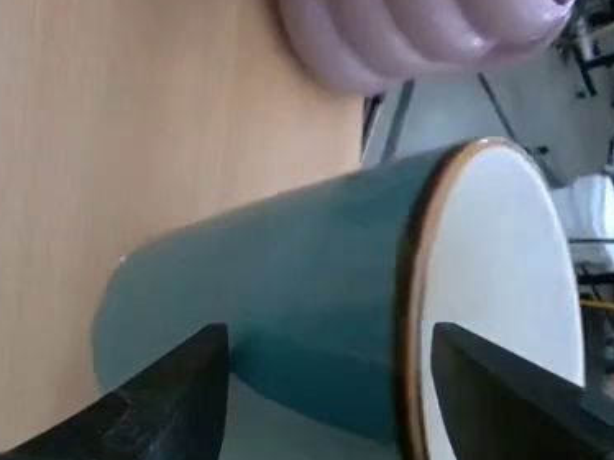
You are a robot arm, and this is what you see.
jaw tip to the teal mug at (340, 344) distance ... 1.2 cm.
